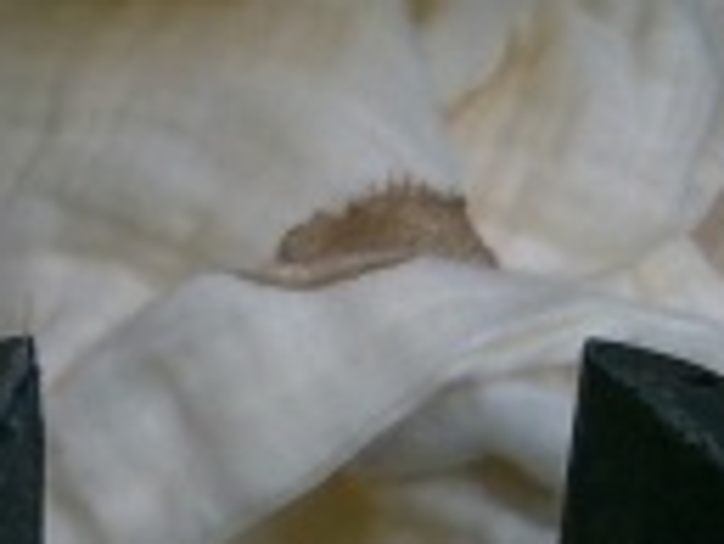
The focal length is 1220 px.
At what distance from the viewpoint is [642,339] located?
0.394 feet

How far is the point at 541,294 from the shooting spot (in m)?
0.128

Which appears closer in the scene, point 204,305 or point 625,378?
point 625,378

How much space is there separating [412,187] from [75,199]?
0.045 metres

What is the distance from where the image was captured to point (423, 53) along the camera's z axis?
18.2 cm

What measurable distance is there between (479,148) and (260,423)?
7.5cm

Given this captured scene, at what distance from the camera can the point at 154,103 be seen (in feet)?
0.525

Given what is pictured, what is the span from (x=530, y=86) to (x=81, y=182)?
0.071 metres

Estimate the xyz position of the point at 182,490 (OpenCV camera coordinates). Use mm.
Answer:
(-19, 23, 128)

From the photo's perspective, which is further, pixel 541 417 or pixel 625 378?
pixel 541 417

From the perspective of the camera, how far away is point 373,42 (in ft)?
0.519

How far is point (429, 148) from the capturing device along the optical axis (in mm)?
156

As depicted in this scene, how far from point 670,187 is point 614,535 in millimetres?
112

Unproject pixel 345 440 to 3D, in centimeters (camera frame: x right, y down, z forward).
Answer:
(-0.2, 1.7, 12.4)

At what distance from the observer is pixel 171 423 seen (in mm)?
129

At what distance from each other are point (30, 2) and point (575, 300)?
0.305 feet

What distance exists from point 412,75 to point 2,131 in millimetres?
57

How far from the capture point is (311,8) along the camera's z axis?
159 millimetres

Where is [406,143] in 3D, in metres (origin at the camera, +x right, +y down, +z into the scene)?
(0.005, -0.016, 0.154)

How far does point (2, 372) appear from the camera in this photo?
3.49 inches
